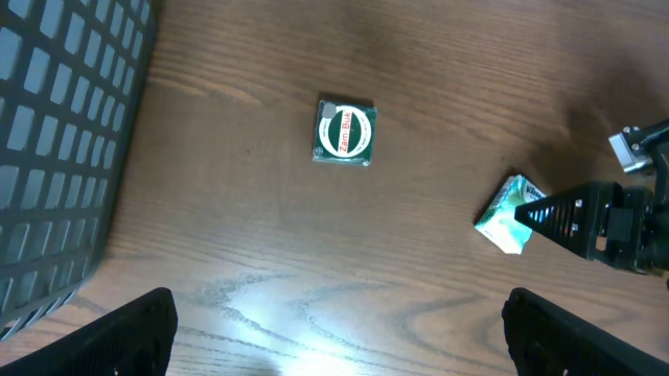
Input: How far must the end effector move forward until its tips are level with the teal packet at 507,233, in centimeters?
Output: 23.9 centimeters or so.
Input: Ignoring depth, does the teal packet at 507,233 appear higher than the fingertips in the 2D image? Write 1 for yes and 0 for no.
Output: 1.
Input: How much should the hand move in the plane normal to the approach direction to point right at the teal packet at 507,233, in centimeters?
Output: It's 18.5 centimeters right and 13.3 centimeters down.
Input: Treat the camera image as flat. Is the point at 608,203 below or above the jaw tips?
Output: The point at 608,203 appears above the jaw tips in the camera image.
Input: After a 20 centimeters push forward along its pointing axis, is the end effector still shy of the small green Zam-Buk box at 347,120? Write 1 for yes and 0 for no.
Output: 1
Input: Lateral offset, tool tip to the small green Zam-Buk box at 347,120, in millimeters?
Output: I'd say 11 millimeters right.
